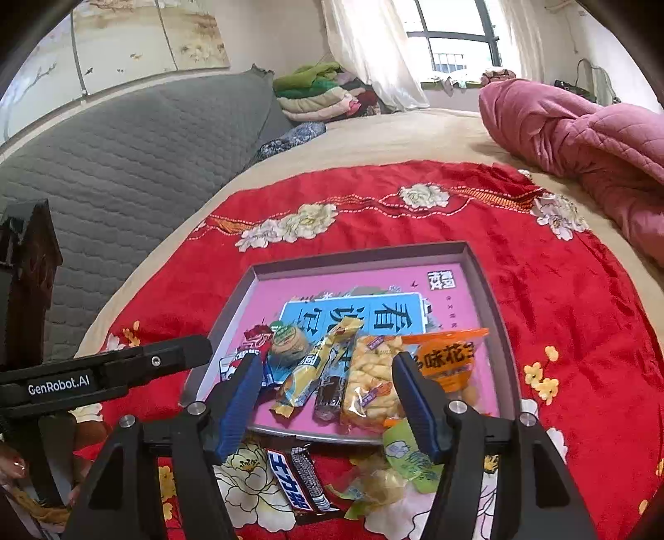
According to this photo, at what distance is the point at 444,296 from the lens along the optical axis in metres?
0.26

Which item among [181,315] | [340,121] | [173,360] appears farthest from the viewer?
[340,121]

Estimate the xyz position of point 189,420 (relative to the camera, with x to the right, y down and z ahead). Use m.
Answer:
(-0.045, 0.042, 0.065)

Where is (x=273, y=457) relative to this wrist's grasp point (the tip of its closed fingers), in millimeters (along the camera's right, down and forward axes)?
(-40, 80, 19)

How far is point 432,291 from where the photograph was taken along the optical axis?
0.890 ft

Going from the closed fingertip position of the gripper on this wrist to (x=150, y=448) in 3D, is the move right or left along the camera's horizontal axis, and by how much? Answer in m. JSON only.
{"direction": "left", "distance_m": 0.059}

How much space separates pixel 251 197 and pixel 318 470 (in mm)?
636

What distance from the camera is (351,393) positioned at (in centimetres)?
18.1

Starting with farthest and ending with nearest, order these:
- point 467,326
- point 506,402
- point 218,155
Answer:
point 218,155, point 467,326, point 506,402

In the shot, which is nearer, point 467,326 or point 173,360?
point 173,360

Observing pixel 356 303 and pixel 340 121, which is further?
pixel 340 121

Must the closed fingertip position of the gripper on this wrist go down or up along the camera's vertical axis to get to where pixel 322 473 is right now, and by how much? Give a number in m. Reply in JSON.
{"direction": "down", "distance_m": 0.106}

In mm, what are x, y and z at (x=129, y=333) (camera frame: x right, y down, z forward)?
(-343, 73, 335)

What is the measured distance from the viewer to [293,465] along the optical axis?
0.14m

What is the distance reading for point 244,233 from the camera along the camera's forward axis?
19.73 inches

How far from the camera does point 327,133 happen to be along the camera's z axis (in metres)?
1.17

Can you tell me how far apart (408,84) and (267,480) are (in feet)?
8.98

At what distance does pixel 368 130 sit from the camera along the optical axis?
1.01 m

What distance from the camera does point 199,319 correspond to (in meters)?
0.32

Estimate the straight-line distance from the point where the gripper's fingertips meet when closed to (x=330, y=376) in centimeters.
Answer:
8.0

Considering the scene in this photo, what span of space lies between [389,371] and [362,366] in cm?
2.3

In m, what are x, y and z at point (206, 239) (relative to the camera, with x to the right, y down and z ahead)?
(-0.275, -0.114, 0.520)

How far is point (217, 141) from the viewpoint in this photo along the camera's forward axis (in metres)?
0.89

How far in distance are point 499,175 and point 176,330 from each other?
2.025ft

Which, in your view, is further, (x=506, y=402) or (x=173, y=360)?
(x=506, y=402)

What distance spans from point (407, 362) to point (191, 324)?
31.1cm

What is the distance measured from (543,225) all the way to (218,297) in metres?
0.53
